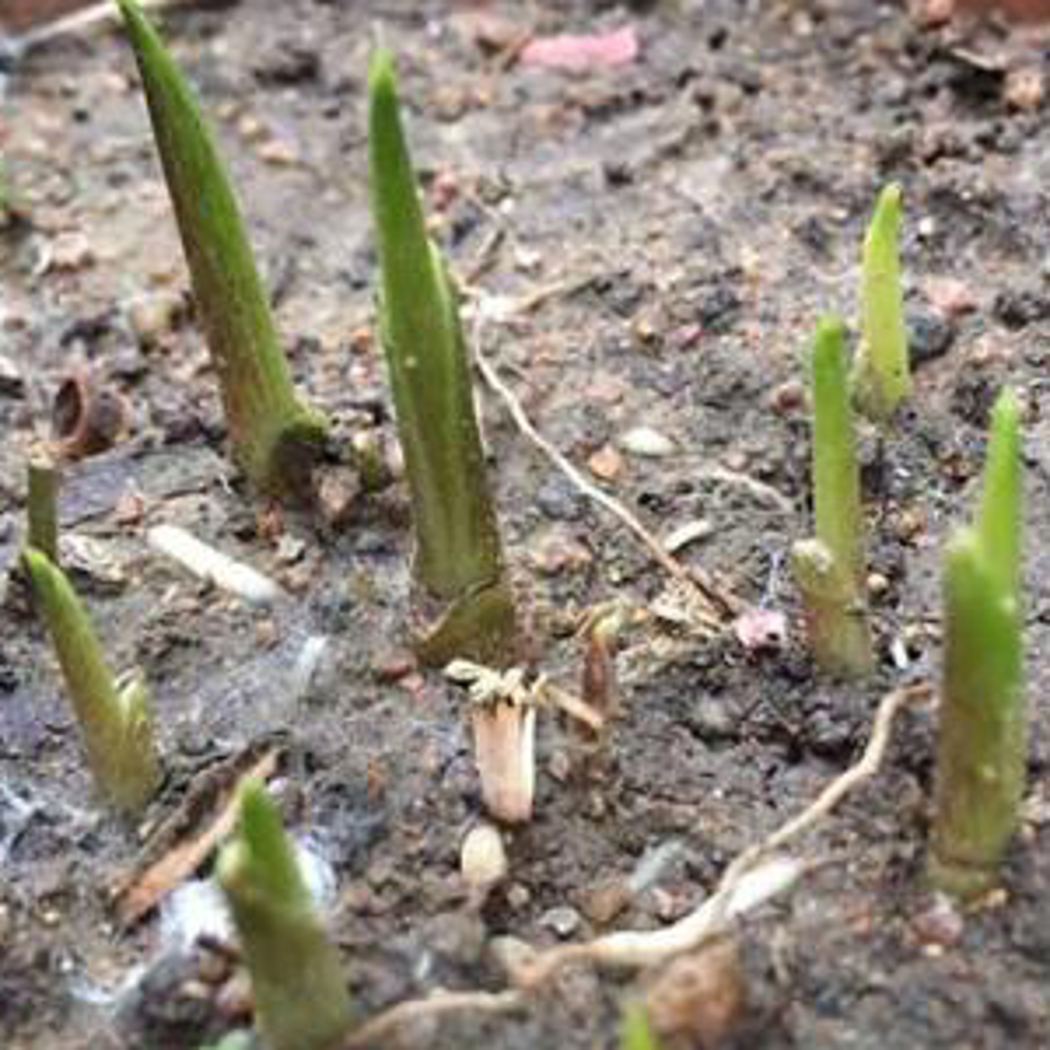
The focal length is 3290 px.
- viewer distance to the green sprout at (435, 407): 0.332 m
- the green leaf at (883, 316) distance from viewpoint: 0.374 m
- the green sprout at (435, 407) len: 0.063 m
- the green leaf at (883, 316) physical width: 0.005 m
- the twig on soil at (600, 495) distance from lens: 0.378 m
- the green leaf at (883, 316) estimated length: 0.027 m
